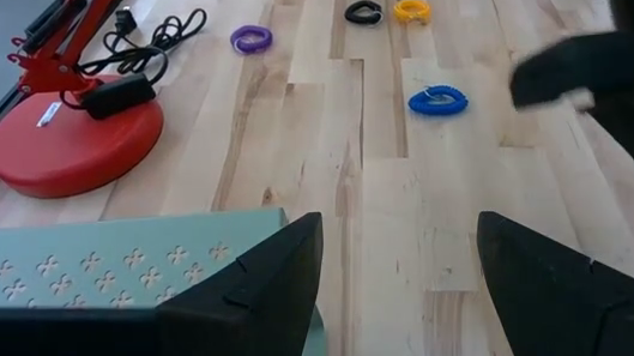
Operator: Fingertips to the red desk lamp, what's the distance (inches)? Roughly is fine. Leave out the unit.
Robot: 15
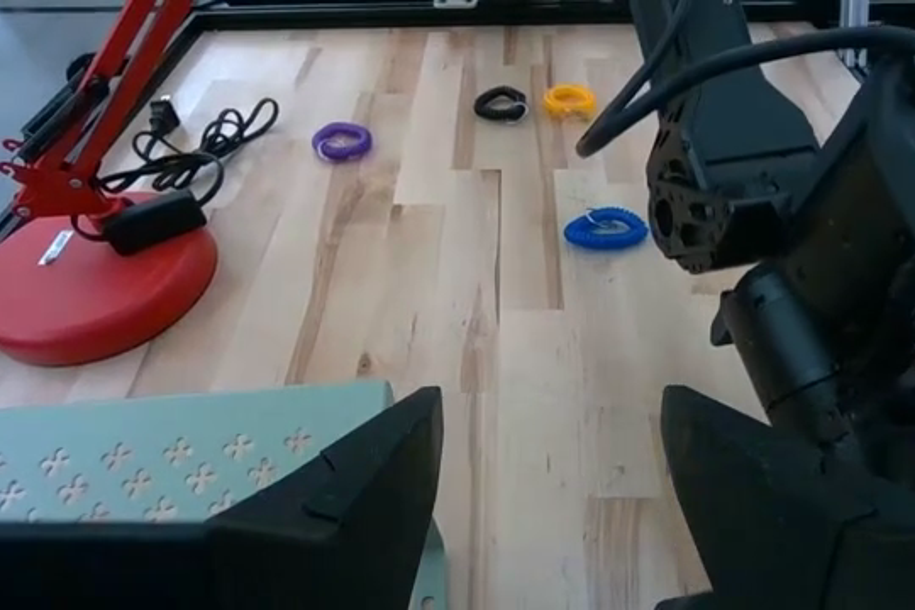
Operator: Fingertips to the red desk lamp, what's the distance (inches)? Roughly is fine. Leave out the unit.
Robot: 15
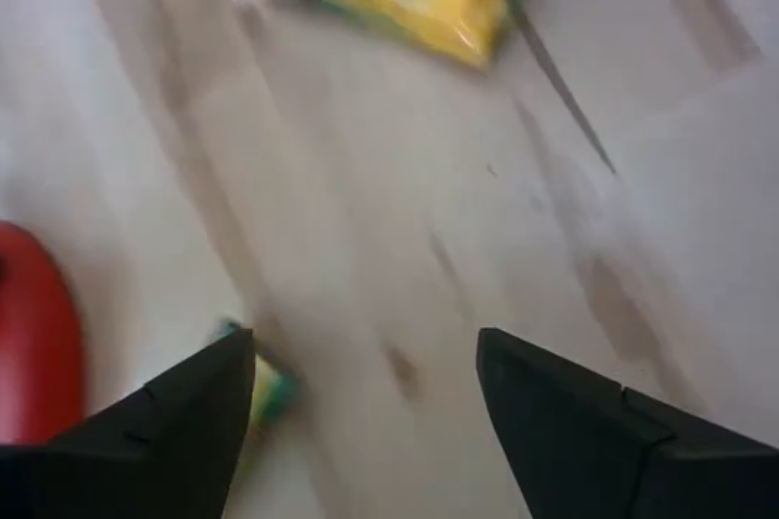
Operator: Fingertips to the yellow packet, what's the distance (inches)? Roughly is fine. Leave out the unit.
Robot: 4
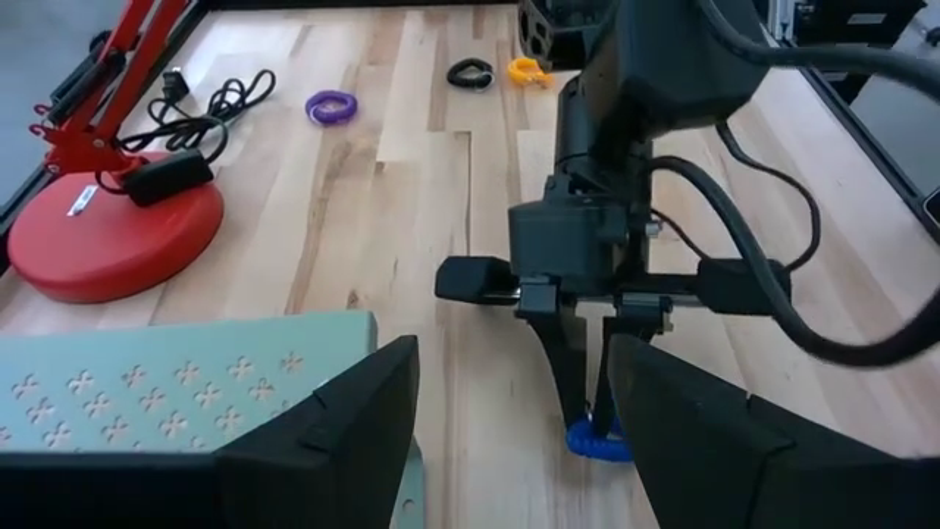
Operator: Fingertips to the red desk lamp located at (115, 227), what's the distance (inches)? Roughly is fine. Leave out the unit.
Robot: 15
